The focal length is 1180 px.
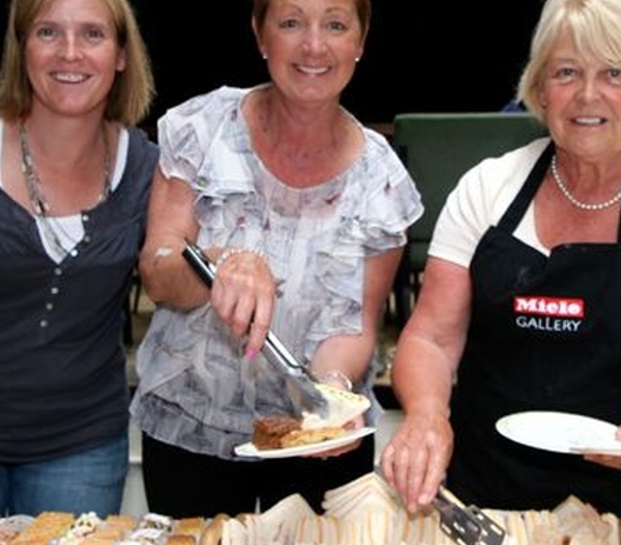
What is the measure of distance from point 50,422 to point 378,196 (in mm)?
812

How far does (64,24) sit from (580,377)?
1.22m

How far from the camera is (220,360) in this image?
2352 millimetres

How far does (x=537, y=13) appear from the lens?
10.1m

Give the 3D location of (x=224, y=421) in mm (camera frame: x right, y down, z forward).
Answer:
(-173, 298, 2357)

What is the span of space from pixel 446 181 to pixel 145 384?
292cm

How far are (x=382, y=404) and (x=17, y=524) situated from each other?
7.13 ft

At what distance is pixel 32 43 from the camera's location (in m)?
2.37

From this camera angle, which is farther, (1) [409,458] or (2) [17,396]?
(2) [17,396]

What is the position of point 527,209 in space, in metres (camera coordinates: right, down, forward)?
(0.41, -0.12, 2.24)

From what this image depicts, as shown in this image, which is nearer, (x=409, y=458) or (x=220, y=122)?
(x=409, y=458)

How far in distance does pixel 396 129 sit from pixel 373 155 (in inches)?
110

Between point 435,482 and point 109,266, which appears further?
point 109,266

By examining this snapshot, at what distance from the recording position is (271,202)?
2335mm

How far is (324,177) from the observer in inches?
92.8

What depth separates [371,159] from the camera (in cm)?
242

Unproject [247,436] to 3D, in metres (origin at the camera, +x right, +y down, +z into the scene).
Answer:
(-0.13, 0.33, 2.36)

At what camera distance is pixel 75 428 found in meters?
2.43

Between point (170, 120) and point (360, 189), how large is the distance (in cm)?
41

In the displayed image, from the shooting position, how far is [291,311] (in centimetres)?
234

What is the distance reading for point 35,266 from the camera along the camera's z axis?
2.33 m
